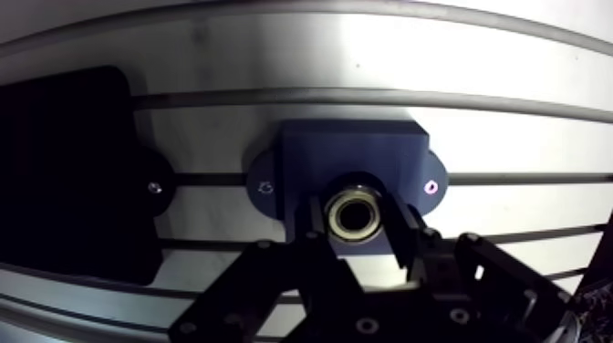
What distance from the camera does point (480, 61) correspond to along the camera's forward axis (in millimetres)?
171

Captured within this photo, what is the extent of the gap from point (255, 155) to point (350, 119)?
57mm

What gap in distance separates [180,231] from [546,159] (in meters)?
0.258

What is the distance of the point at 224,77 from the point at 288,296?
16.2cm

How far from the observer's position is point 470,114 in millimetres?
186

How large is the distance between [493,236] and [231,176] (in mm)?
191

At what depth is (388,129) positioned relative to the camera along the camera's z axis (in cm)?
17.4

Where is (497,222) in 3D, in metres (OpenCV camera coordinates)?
(0.145, 0.034, 0.217)

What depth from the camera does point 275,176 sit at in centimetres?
19.6

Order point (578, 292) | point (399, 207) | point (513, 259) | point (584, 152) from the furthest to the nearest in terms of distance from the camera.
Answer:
1. point (578, 292)
2. point (584, 152)
3. point (399, 207)
4. point (513, 259)

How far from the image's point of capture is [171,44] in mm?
173

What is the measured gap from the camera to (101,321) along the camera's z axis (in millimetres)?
279

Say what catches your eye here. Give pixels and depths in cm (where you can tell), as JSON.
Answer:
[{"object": "blue-grey plastic housing block", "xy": [351, 150], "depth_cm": 17.4}, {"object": "small silver ring-shaped metal bearing", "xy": [356, 214]}]

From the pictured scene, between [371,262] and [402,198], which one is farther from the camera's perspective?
[371,262]

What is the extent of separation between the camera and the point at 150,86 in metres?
0.183

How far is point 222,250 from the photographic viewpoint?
233 mm

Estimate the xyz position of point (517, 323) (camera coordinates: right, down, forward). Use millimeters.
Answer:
(74, 49, 91)
